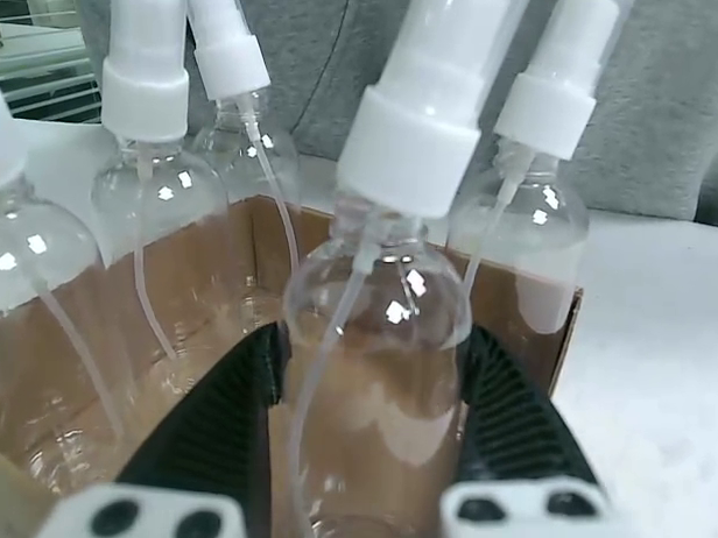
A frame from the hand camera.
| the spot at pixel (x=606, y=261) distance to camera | 316mm |
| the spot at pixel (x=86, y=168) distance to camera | 395mm |
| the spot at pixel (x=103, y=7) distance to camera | 338mm |
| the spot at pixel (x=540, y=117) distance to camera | 132mm |
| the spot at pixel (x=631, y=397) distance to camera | 221mm |
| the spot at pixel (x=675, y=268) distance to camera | 312mm |
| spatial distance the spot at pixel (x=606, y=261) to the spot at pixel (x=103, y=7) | 352mm |
